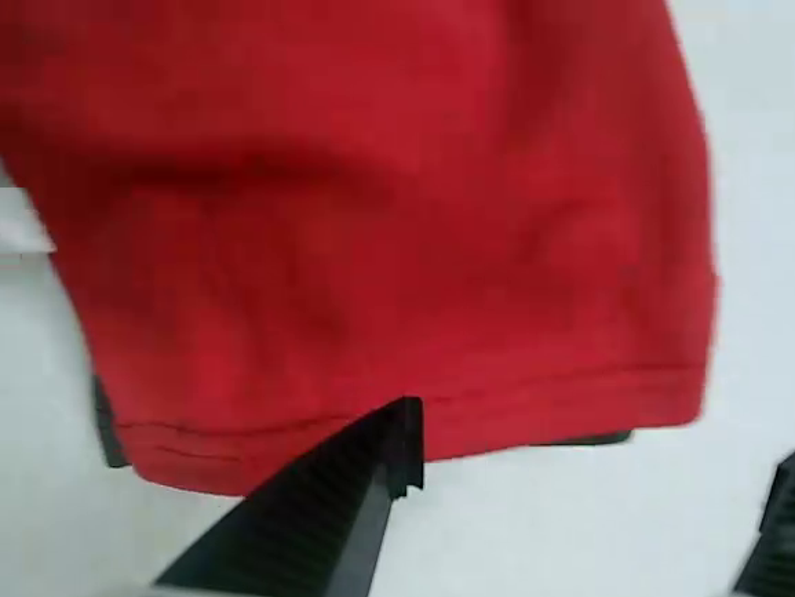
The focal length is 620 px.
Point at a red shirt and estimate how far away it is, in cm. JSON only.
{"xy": [374, 207], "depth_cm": 14.2}
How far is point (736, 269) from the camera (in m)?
0.198
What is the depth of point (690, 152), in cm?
14.0
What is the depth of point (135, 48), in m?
0.123
